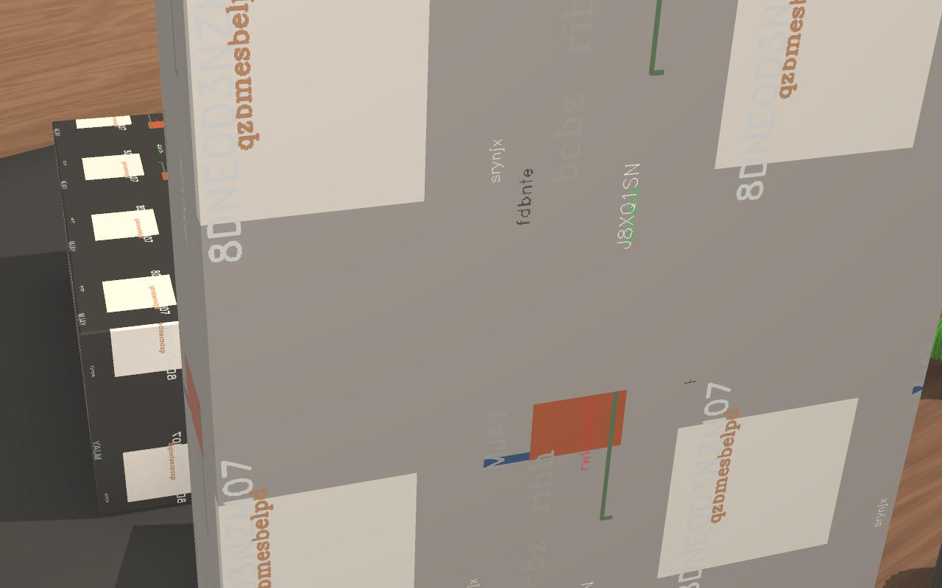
(1) Give me the depth of the spot at (450, 203).
Solution: 30.4 centimeters
(2) Compare the spot at (666, 509) with the spot at (622, 170): which one is closer to the camera?
Solution: the spot at (622, 170)
(3) how far away is the spot at (450, 286) from the camera in this shot
Solution: 31.5 centimeters
